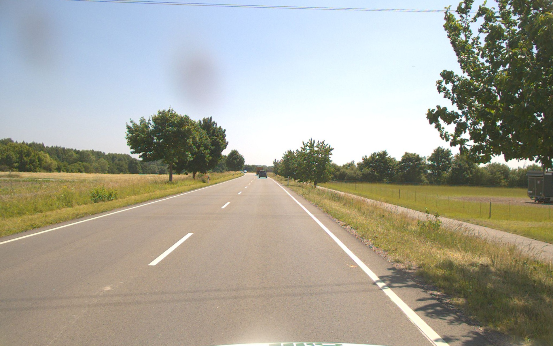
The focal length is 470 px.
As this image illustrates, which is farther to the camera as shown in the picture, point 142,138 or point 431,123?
point 142,138

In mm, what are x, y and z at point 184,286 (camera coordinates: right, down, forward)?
(-1292, 1480, 6219)

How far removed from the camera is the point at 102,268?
24.1 feet

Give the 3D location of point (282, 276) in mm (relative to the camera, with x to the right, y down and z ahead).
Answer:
(21, 1490, 6819)

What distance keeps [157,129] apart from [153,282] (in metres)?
38.7

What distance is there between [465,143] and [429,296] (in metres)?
3.77

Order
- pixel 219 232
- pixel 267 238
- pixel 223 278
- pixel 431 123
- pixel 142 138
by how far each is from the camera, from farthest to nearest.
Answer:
pixel 142 138
pixel 219 232
pixel 267 238
pixel 431 123
pixel 223 278

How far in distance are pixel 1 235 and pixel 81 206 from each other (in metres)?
8.59

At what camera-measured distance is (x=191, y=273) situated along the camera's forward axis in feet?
23.2

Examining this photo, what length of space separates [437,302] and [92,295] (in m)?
4.19

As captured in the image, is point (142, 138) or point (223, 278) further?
point (142, 138)

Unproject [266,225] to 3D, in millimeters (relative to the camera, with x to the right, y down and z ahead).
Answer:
(-414, 1508, 13195)

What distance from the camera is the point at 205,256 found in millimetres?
8447

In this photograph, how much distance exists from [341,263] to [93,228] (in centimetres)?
739

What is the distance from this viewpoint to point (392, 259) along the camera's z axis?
27.9ft

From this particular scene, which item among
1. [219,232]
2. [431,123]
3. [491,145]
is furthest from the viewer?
[219,232]

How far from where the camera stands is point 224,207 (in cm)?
1969

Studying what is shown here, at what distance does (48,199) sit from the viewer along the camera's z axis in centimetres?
1756

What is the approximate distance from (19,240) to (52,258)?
2.65m

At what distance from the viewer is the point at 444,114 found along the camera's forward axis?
313 inches

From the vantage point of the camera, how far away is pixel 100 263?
7.74 meters

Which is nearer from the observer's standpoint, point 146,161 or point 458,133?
point 458,133

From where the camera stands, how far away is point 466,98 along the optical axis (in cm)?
858
